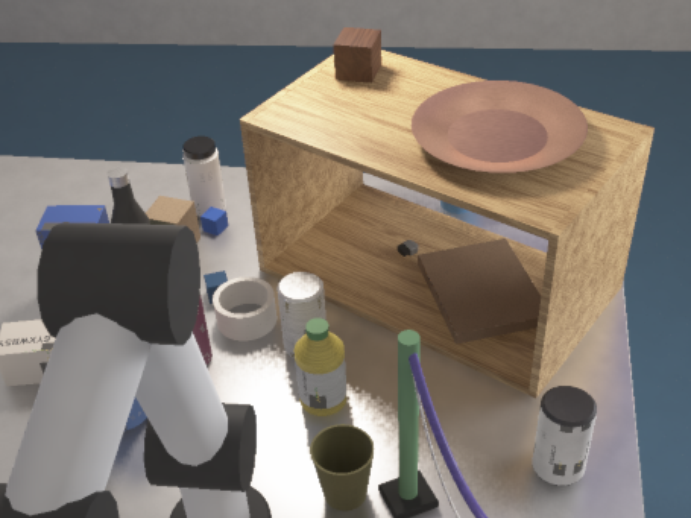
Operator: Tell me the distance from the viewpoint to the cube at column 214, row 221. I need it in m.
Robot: 1.60 m
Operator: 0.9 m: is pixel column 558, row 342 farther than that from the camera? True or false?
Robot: true
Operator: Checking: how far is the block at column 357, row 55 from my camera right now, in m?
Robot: 1.40 m
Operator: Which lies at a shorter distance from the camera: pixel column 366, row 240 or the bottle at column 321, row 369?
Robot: the bottle at column 321, row 369
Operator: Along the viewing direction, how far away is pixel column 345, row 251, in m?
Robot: 1.55 m
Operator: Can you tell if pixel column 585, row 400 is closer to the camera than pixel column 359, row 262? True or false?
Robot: true
